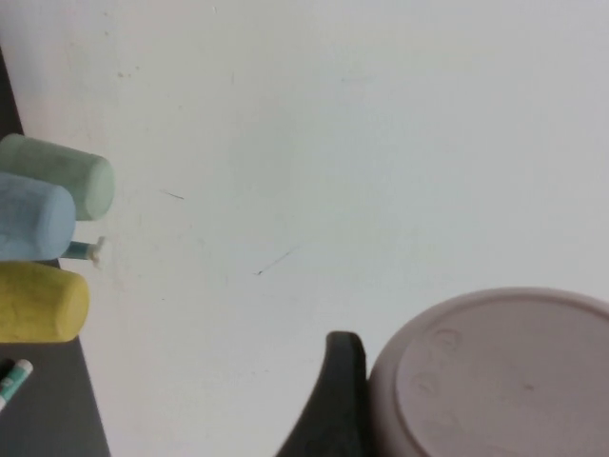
How far apart are pixel (16,279) and pixel (160,198) in real space, point to point?
Options: 0.545 metres | 0.126 metres | 0.262 metres
Answer: 0.262 metres
Which has the lower depth value, pixel (16,279) or pixel (160,198)?
Options: pixel (16,279) | pixel (160,198)
Answer: pixel (16,279)
In this picture, how far from the camera is pixel (88,114)?
Options: 0.968 metres | 0.643 metres
Answer: 0.643 metres
Distance from pixel (326,170) to pixel (363,252)?
Options: 0.530 metres | 1.134 metres | 0.116 metres | 0.248 metres
Answer: 0.116 metres
what's the real distance pixel (147,311) to pixel (88,418)
Options: 0.455 metres | 0.244 metres
Answer: 0.244 metres
Along the viewing direction, how far away is pixel (326,170)?
Options: 1.116 metres | 0.209 metres | 0.366 metres | 0.639 metres
Answer: 0.639 metres
What's the distance to pixel (147,311) from the camera position?
Options: 0.546 metres | 0.794 metres
Answer: 0.794 metres
For this image, determine the depth of pixel (88,418).
Options: 0.906 metres | 1.669 metres | 0.492 metres
Answer: 0.906 metres
